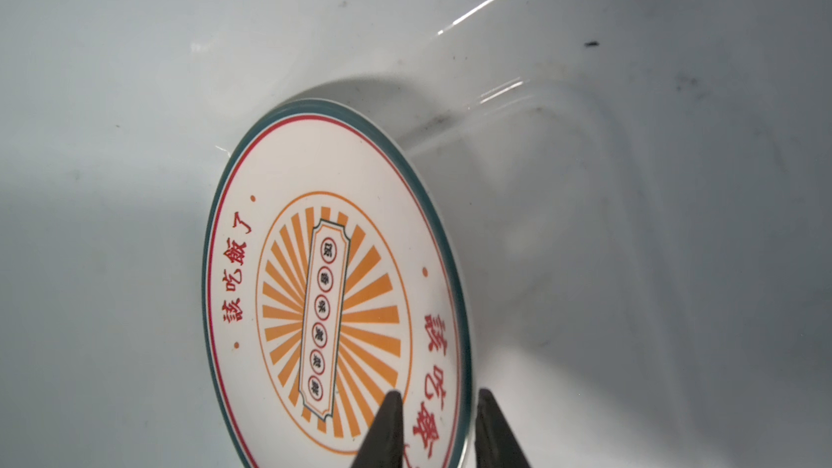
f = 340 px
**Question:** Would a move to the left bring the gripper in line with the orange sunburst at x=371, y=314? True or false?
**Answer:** true

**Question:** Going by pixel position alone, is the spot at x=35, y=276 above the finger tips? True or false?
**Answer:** true

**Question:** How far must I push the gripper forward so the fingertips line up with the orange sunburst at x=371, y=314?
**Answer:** 3.7 centimeters

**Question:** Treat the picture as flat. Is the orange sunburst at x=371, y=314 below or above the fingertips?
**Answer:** above

